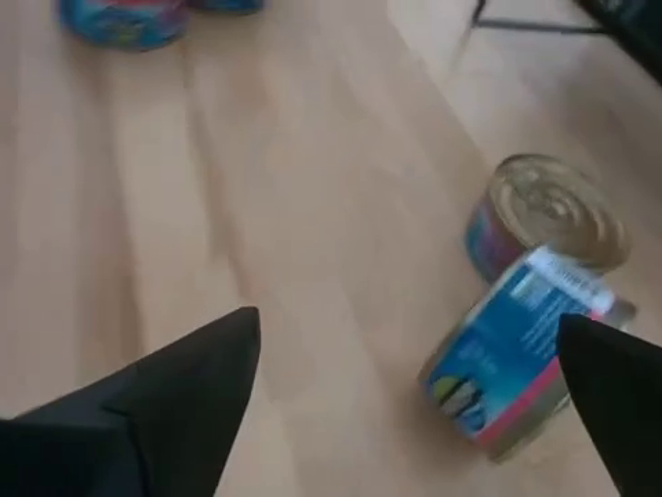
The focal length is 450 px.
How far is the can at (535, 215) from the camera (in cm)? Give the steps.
True size ≈ 8.3 cm
Edges: (471, 221), (611, 209)
Size in pixels = sqrt((611 - 471)^2 + (221 - 209)^2) = 141 px
Distance from the camera = focal length * true size / size in pixels = 450 * 8.3 / 141 = 26.5 cm
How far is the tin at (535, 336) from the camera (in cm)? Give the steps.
True size ≈ 7.8 cm
Edges: (458, 425), (592, 273)
Size in pixels = sqrt((592 - 458)^2 + (425 - 273)^2) = 203 px
Distance from the camera = focal length * true size / size in pixels = 450 * 7.8 / 203 = 17.3 cm
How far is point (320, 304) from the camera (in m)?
0.224
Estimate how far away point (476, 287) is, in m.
0.259
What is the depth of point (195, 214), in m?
0.235
